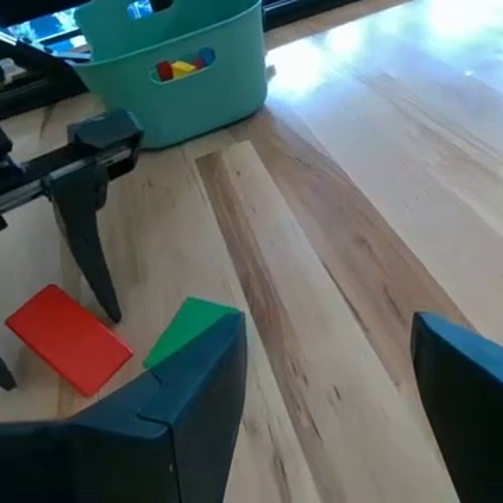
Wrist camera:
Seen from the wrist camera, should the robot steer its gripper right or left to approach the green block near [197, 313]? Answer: left
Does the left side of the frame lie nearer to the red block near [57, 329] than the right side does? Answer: yes
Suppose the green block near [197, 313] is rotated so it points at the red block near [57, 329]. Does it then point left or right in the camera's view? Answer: left
